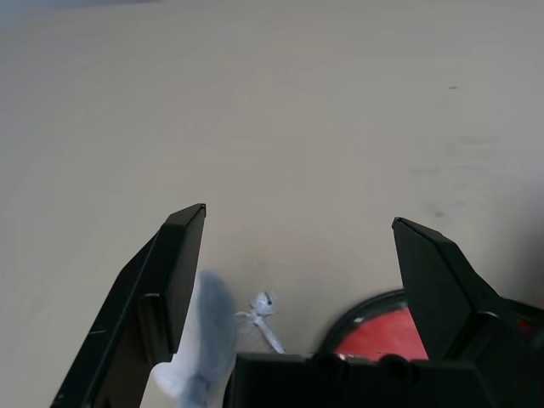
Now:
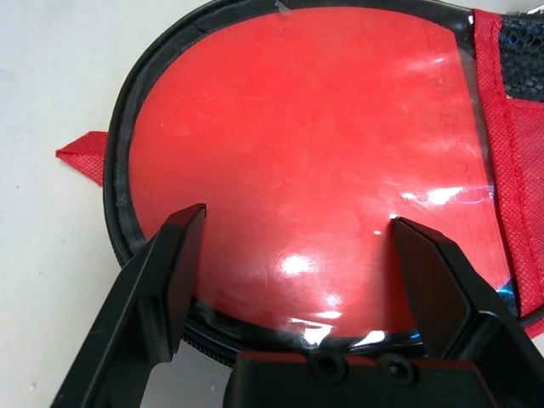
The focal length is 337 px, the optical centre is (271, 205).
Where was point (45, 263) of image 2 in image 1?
out of view
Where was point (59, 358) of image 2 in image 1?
out of view
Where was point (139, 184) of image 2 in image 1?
out of view
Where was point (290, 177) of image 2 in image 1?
out of view
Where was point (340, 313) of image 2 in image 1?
out of view
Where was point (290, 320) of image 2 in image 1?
out of view
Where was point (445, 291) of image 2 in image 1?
on the gripper
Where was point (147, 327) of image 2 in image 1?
on the gripper
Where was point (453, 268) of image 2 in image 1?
on the gripper
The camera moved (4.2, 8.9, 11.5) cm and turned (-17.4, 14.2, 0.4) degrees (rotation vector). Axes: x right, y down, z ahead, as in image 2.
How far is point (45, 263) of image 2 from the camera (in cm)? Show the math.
Match in image 1: out of view, so can't triangulate
Estimated depth ≈ 14.2 cm
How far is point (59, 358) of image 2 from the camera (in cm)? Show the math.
Match in image 1: out of view, so can't triangulate
Estimated depth ≈ 13.1 cm
